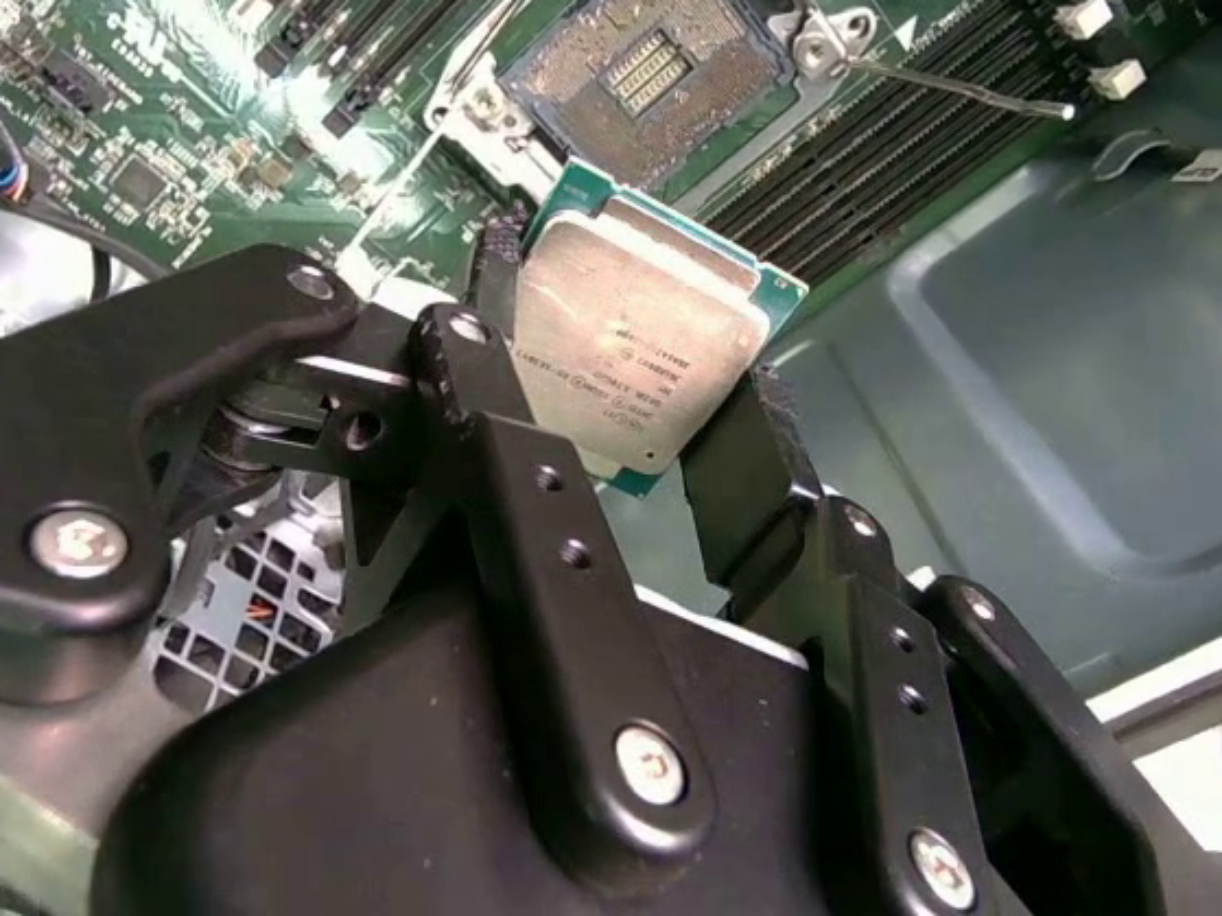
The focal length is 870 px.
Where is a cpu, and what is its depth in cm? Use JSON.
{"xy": [635, 331], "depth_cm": 14.4}
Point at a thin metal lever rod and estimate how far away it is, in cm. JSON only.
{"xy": [958, 86], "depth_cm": 22.2}
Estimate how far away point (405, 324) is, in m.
0.121
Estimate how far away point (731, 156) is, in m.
0.235
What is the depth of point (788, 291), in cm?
14.8
